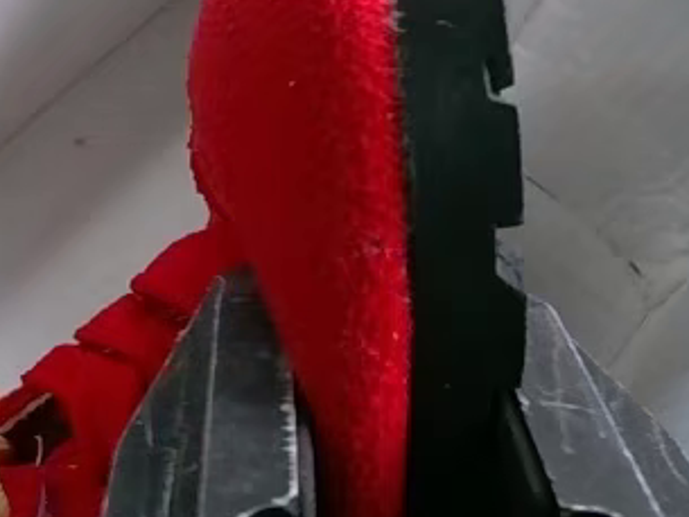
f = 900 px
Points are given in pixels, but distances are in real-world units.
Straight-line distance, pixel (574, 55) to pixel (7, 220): 16.2 centimetres.
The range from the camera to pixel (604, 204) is 27.9 centimetres.
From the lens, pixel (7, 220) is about 24.4 centimetres away.
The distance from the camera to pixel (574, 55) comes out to 24.5 centimetres.
